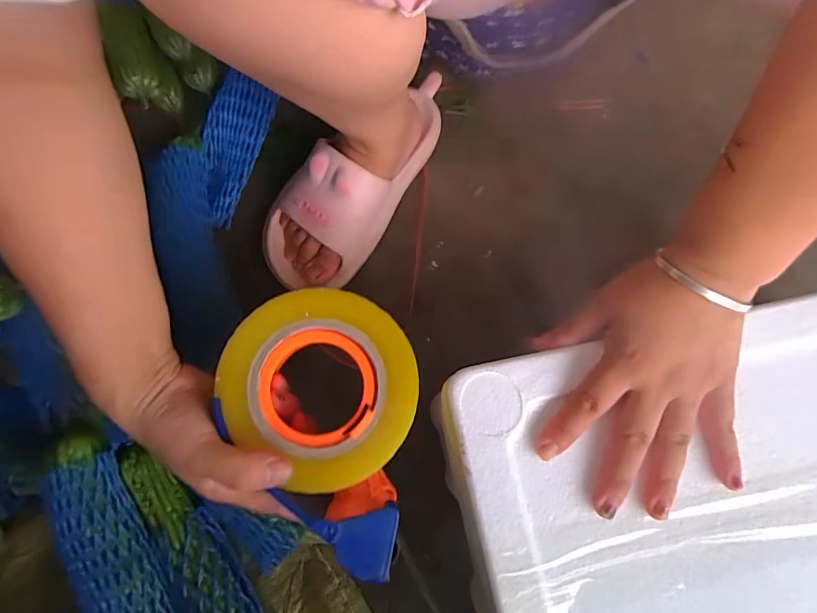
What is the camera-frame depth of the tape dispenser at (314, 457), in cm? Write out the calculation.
Edge pixels: (354, 292), (354, 577)
Physical size across the line of sight ≈ 19.2 cm
Apparent size = 577 − 292 = 285 px
Focal length ≈ 480 px
Distance = focal length × physical size / apparent size = 480 × 19.2 / 285 = 32.3 cm
